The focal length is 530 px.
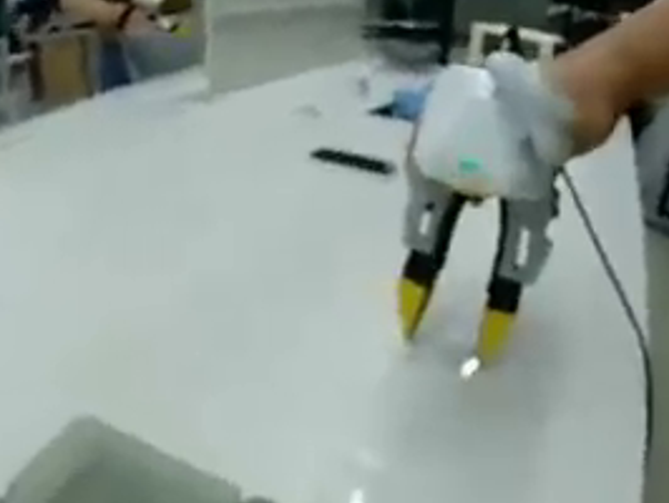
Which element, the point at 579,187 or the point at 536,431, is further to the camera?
the point at 579,187

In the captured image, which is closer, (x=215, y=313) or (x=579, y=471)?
(x=579, y=471)

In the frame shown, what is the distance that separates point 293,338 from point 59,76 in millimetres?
4097

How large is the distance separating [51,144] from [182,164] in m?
0.320

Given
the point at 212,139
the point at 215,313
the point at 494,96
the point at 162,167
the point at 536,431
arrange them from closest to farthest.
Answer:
1. the point at 494,96
2. the point at 536,431
3. the point at 215,313
4. the point at 162,167
5. the point at 212,139

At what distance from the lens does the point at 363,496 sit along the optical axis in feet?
0.884

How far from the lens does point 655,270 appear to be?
234.7cm

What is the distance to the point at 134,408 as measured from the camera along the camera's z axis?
0.318 metres

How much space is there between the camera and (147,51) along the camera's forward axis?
4.507 ft

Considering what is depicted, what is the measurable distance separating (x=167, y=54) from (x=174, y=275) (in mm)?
1169

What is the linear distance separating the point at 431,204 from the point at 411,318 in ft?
0.260

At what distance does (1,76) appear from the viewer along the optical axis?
2330mm

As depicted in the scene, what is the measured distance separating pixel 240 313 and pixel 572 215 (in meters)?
0.453

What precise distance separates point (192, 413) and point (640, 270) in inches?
19.45

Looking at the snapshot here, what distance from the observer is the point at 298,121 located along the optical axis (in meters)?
0.917

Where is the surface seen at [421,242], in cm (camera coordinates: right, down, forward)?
(5.6, -0.7, 34.6)

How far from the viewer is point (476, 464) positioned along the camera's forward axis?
11.52 inches

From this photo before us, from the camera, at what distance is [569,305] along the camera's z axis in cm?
45.3

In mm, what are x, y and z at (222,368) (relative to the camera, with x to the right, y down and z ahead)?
(-78, 79, 357)

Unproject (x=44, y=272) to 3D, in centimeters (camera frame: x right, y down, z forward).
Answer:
(-27.8, 0.8, 46.3)

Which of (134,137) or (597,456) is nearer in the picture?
(597,456)

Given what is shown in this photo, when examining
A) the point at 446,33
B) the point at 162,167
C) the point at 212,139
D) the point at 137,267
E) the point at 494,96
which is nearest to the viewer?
the point at 494,96

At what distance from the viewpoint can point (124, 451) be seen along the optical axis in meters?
0.255
